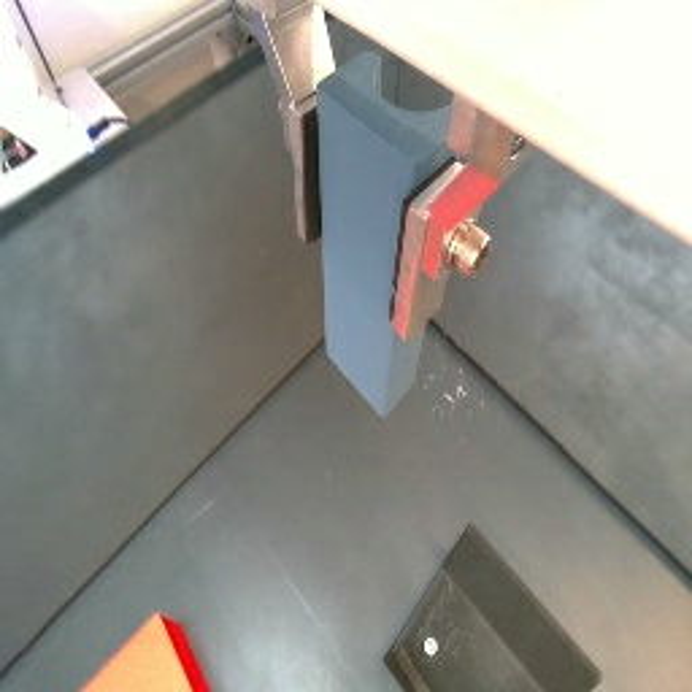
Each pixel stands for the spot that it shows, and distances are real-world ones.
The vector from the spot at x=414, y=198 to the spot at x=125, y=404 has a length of 0.332 m.
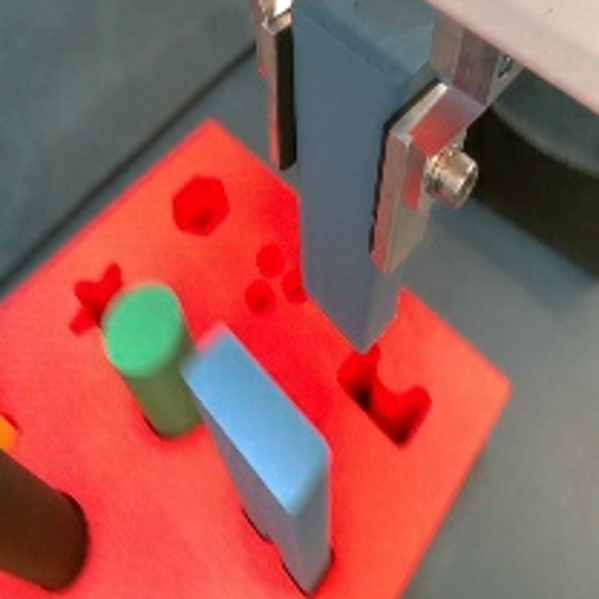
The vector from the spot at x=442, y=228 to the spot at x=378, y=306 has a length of 0.175 m.
